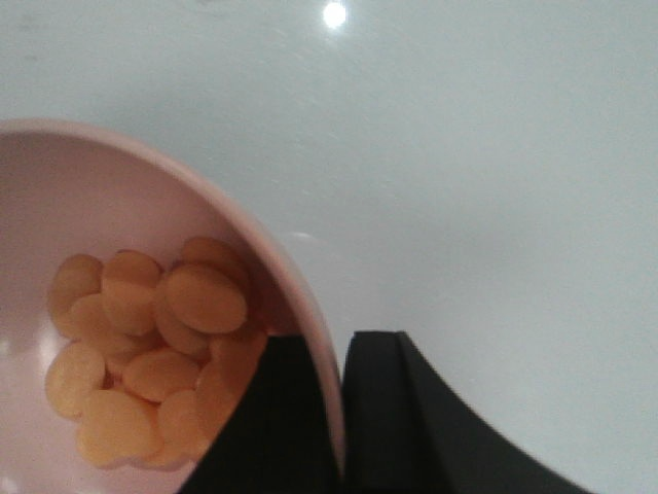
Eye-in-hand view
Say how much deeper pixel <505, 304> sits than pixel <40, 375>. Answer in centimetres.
That's about 5 centimeters.
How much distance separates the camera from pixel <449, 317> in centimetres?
About 21 centimeters.
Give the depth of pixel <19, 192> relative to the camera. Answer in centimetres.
I'd say 13 centimeters.
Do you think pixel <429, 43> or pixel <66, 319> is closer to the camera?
Pixel <66, 319> is nearer.
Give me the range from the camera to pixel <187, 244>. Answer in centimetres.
It's about 14 centimeters away.
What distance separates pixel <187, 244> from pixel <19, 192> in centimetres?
About 4 centimeters apart.
